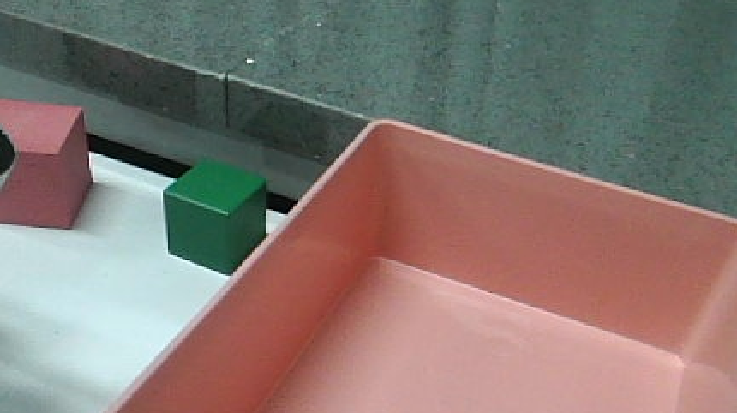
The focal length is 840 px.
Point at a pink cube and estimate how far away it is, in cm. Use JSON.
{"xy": [45, 189], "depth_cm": 55.1}
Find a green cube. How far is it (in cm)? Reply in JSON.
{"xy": [216, 204], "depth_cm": 53.0}
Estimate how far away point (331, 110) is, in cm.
54.0
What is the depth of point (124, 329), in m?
0.51
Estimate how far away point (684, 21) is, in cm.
72.3
